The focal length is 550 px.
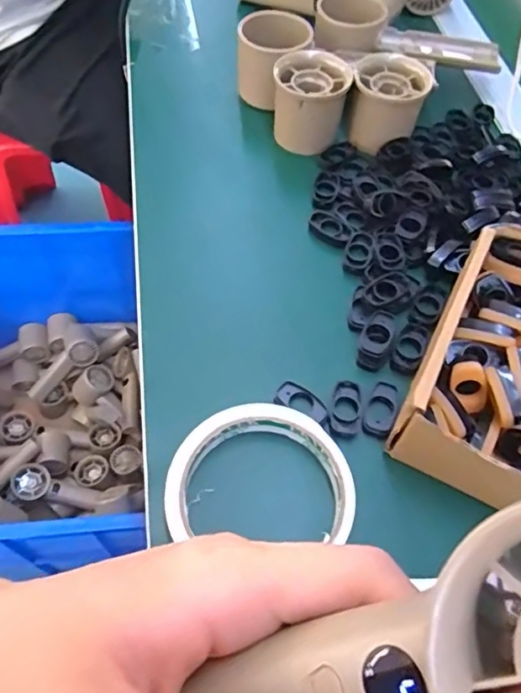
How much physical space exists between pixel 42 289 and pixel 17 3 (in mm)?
436

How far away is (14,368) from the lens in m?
1.021

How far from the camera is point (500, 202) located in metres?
0.386

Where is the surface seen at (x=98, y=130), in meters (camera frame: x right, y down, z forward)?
(-0.220, -0.295, 0.752)

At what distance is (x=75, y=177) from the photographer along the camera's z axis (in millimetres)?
1315

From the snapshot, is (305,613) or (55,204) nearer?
(305,613)

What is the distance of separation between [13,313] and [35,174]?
438 millimetres

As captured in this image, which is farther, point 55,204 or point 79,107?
point 55,204

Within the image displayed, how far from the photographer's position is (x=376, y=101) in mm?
403

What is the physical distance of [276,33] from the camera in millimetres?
437

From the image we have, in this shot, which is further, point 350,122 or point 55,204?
point 55,204

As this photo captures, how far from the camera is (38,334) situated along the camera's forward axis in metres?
1.019

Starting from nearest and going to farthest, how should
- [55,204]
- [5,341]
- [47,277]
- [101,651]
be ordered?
[101,651], [47,277], [5,341], [55,204]

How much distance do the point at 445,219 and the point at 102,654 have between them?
0.341m

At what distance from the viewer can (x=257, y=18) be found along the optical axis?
43.0cm

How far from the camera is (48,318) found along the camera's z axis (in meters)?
1.017

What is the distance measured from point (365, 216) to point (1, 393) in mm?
858

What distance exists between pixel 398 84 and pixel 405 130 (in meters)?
0.033

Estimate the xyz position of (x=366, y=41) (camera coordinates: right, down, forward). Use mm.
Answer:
(86, -248, 448)

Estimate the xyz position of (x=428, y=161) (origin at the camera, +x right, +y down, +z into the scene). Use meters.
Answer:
(0.123, -0.136, 0.406)

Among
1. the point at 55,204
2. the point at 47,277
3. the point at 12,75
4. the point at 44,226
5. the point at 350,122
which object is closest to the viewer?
the point at 350,122

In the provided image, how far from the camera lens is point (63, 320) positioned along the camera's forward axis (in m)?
1.017

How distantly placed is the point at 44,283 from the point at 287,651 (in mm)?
934
